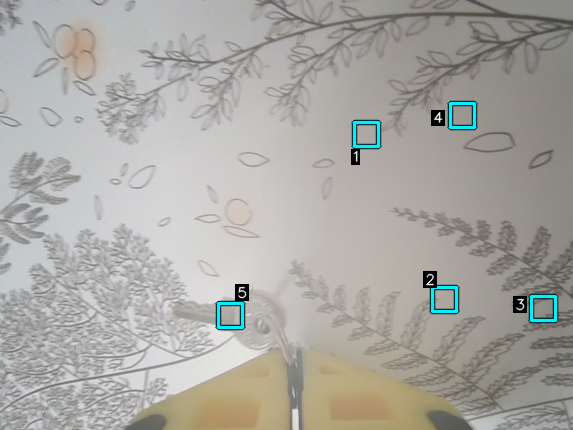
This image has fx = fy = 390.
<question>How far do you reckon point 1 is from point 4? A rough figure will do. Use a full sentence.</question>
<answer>The direct distance between point 1 and point 4 works out to 19 mm.</answer>
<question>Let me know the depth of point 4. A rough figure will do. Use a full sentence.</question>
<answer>Seen from the camera, point 4 lies at a depth of 75 mm.</answer>
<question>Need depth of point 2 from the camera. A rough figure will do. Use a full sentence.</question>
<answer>Relative to the camera, point 2 sits at a depth of 83 mm.</answer>
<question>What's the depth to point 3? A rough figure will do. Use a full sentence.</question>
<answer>By my estimate, point 3 is 75 mm from the camera.</answer>
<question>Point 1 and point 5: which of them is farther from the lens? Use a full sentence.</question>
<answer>Of point 1 and point 5, the one farther from the camera is point 5.</answer>
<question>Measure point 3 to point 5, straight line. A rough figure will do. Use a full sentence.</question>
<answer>distance from point 3 to point 5 is roughly 74 mm</answer>
